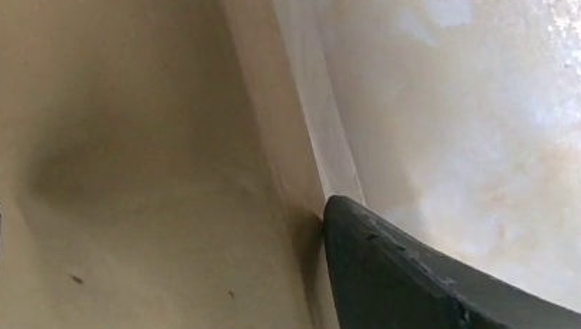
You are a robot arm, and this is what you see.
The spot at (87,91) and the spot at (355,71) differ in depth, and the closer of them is the spot at (87,91).
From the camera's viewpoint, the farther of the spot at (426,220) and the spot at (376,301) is the spot at (426,220).
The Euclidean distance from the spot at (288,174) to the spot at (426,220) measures 105 mm.
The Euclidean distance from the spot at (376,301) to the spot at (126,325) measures 70 mm.
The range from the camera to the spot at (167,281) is 148 mm.
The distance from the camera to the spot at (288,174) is 142 mm.
